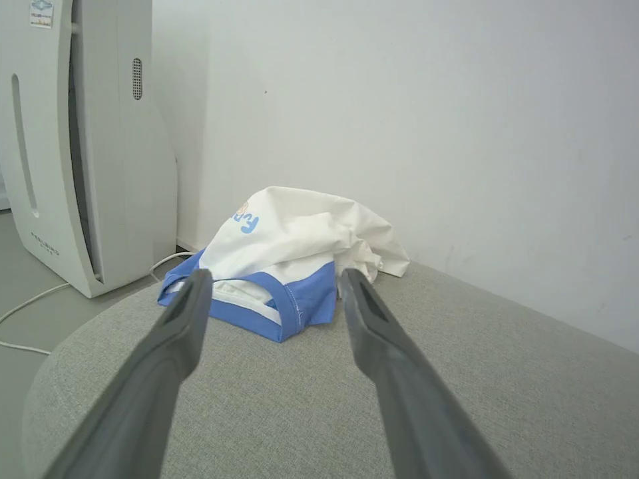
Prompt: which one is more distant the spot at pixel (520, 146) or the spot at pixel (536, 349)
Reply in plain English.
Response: The spot at pixel (520, 146) is deeper.

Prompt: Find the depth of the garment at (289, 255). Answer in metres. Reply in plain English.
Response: 0.349 metres.

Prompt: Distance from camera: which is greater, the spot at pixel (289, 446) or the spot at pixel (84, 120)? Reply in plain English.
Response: The spot at pixel (84, 120) is the farther one.

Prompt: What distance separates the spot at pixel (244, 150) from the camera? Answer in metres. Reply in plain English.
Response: About 0.886 metres.

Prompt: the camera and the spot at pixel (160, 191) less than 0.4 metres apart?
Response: No.

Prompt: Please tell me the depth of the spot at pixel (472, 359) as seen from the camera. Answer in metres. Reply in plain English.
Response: It's 0.338 metres away.

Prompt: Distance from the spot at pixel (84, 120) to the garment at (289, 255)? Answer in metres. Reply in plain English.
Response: About 0.609 metres.

